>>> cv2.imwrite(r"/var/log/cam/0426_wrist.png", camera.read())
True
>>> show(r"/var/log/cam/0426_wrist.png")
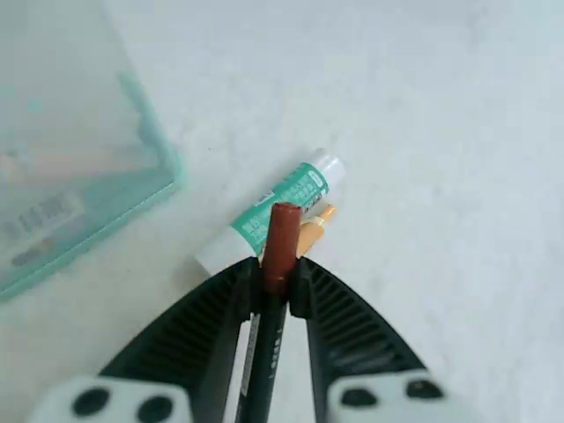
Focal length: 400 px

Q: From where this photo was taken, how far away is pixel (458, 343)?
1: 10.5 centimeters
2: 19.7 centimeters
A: 2
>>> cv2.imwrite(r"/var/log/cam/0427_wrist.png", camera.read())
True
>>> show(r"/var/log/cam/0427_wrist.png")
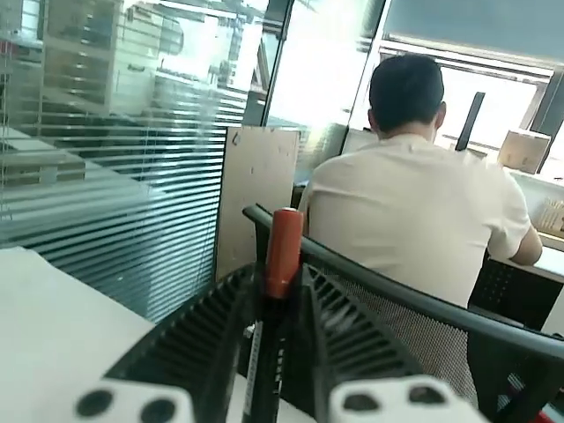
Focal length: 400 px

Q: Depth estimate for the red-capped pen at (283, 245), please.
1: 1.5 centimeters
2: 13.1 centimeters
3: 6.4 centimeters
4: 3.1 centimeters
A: 2
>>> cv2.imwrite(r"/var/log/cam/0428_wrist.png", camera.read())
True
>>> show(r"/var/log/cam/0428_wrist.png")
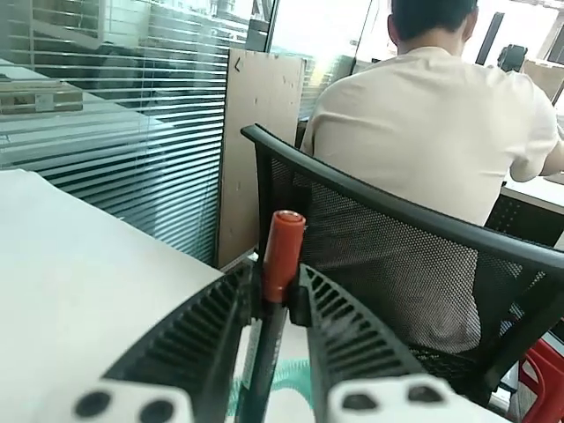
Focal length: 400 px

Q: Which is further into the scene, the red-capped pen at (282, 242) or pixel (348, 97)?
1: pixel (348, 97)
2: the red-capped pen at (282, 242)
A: 1
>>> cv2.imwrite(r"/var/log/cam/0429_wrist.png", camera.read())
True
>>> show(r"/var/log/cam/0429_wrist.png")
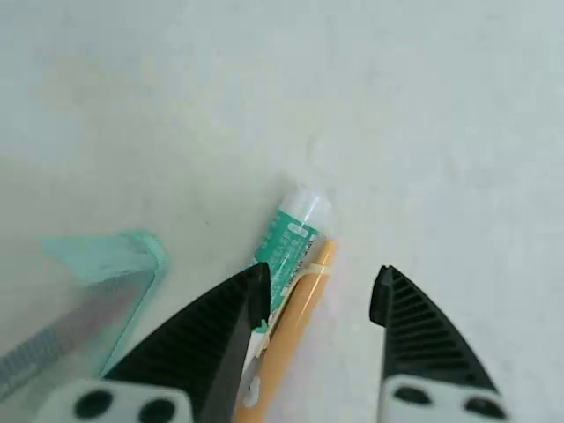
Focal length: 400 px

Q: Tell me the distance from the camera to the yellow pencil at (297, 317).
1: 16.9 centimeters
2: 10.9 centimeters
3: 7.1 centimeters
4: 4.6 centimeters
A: 1
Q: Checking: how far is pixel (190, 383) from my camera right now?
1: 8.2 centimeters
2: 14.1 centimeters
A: 1
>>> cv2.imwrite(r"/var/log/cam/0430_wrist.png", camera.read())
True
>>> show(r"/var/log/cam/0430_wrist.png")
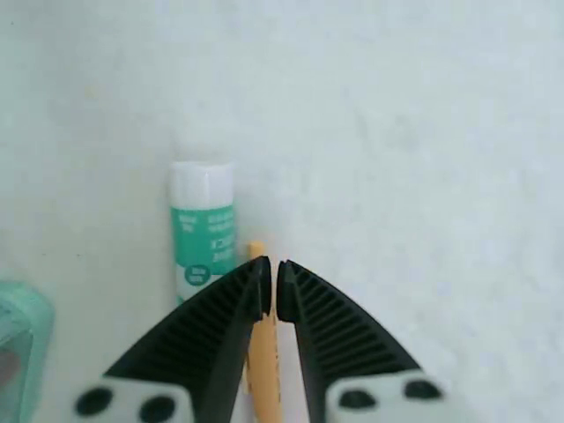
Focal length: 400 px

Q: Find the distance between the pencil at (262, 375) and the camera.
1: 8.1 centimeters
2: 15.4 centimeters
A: 2
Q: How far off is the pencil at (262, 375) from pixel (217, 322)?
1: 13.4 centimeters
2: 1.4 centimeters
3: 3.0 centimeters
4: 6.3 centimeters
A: 4
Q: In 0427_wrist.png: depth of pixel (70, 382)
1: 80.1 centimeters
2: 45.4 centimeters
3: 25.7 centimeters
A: 2
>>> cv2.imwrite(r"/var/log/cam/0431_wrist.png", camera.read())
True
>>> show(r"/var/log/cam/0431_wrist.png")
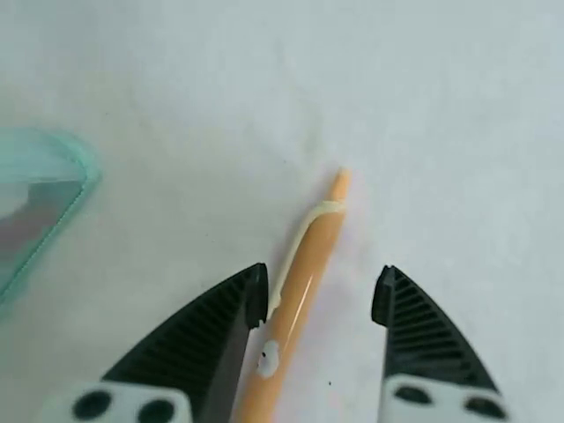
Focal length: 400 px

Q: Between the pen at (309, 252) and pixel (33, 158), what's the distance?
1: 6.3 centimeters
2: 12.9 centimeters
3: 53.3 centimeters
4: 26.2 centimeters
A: 2
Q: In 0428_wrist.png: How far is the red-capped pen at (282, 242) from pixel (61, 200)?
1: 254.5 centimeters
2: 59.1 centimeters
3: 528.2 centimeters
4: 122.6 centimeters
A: 2
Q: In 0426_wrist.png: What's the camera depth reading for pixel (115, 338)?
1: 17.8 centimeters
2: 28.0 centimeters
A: 1
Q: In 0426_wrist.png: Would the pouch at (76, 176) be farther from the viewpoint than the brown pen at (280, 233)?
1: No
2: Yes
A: 2
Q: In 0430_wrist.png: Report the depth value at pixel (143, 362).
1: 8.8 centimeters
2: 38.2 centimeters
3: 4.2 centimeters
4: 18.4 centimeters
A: 1
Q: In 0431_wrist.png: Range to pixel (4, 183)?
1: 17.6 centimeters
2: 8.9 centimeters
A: 1
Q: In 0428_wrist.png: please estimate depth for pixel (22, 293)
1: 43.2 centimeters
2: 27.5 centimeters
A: 1
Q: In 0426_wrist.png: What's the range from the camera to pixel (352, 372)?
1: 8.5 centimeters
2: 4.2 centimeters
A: 1
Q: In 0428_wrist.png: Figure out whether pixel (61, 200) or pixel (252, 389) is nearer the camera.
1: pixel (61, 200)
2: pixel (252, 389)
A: 2
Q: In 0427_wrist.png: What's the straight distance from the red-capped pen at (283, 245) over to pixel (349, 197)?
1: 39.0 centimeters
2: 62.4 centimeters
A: 2
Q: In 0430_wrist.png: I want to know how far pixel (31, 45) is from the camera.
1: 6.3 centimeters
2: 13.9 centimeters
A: 2
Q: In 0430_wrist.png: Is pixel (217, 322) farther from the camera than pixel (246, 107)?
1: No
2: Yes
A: 1
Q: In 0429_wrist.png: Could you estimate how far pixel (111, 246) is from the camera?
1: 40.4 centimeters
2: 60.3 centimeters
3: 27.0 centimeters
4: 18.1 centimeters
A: 4
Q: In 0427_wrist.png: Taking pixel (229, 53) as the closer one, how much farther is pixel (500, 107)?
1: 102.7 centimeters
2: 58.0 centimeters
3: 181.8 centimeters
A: 2
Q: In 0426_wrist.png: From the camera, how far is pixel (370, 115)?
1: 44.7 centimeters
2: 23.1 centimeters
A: 2
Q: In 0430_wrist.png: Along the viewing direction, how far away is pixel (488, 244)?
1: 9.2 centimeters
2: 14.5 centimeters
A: 2
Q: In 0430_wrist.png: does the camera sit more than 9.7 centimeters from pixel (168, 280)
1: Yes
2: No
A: 1
